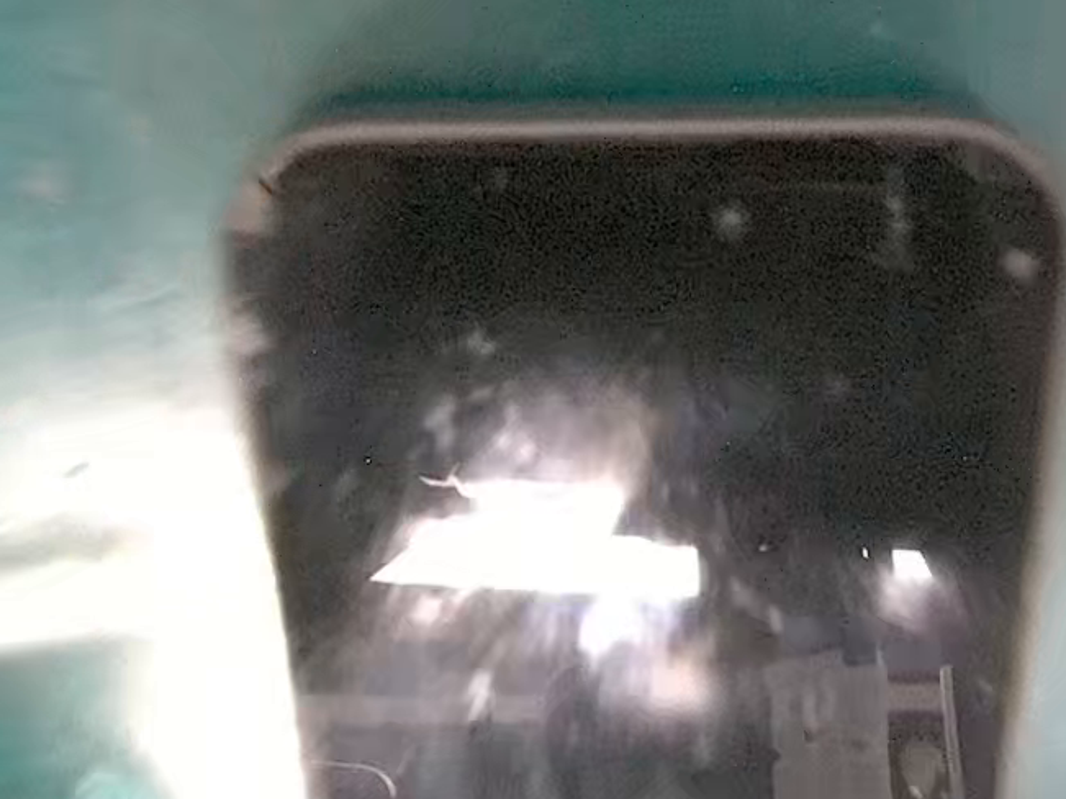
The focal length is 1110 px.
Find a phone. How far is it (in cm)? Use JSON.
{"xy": [644, 374], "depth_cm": 10.0}
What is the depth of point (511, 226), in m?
0.095
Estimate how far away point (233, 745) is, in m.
0.124
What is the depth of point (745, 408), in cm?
10.1
